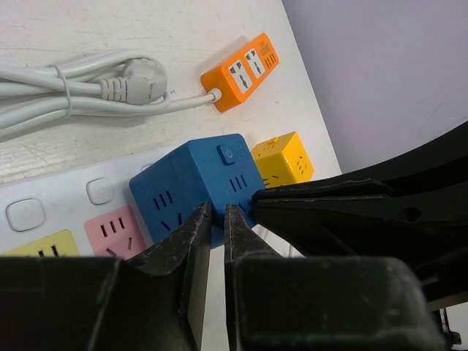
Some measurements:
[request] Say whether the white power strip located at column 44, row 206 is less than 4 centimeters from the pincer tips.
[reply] No.
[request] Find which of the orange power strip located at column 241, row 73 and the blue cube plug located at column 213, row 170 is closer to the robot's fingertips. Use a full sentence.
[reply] If you compare the orange power strip located at column 241, row 73 and the blue cube plug, the one nearest the gripper jaws is the blue cube plug.
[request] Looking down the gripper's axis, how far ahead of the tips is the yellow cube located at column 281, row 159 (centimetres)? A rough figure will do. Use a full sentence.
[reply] The approach depth from the fingertips to the yellow cube located at column 281, row 159 is about 14 centimeters.
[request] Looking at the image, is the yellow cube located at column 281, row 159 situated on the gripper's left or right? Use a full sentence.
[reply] Relative to the end effector, the yellow cube located at column 281, row 159 falls on the right.
